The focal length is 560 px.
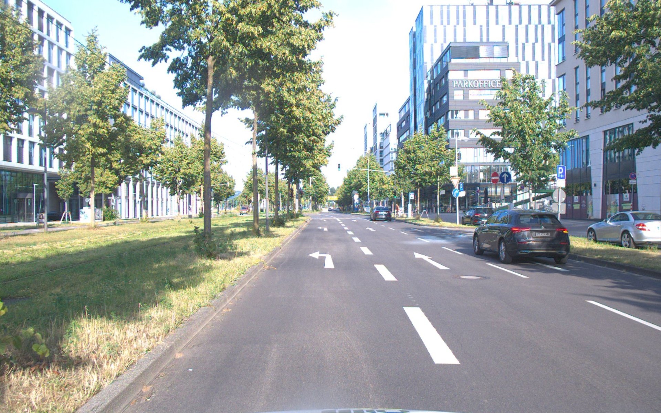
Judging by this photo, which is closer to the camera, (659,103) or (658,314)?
(658,314)

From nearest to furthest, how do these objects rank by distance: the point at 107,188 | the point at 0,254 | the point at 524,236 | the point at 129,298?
the point at 129,298 → the point at 524,236 → the point at 0,254 → the point at 107,188

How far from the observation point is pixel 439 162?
145 feet

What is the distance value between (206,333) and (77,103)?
100 ft

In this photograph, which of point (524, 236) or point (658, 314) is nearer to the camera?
point (658, 314)

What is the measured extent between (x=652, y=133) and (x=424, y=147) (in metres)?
29.5

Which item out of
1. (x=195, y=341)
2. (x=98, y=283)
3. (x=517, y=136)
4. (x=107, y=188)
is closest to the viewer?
(x=195, y=341)

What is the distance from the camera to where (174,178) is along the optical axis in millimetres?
53208

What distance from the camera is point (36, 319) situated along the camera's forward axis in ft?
22.7

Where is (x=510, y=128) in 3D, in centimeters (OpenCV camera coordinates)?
(730, -298, 2328)

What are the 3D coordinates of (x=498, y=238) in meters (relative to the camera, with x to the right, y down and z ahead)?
(4.60, 0.96, 15.74)

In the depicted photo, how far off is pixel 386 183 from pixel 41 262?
60.8 metres

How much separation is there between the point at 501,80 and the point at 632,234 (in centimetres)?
845

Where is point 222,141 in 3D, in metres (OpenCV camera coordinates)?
(-12.77, -6.58, 62.90)

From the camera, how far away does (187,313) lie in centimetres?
690

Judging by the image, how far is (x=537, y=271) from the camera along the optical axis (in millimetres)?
13313

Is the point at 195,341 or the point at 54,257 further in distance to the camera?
the point at 54,257

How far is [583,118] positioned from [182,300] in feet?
152

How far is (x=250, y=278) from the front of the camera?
1101cm

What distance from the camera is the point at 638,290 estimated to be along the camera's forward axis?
10440mm

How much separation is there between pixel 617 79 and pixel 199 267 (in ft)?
38.5

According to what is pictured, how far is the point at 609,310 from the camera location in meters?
8.28

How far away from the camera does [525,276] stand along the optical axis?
12318 millimetres
